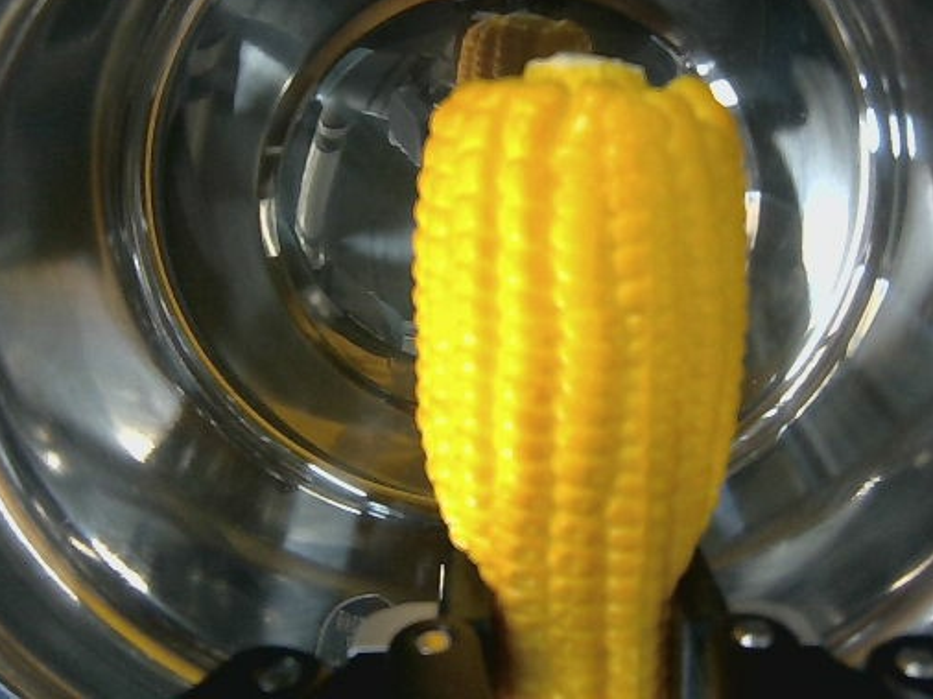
range to the corn near (578, 270): 10.7 cm.
